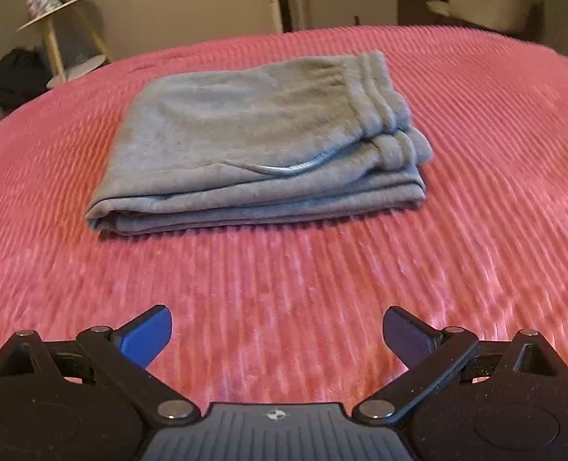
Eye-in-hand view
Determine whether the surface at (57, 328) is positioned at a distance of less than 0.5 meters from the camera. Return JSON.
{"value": true}
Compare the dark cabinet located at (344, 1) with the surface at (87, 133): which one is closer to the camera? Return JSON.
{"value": "surface at (87, 133)"}
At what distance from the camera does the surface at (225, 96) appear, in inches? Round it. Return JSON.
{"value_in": 16}
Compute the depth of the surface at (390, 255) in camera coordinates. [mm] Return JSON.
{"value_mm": 270}
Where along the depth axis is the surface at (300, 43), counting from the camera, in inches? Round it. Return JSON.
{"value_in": 23}
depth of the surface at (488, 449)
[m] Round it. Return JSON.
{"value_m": 0.04}
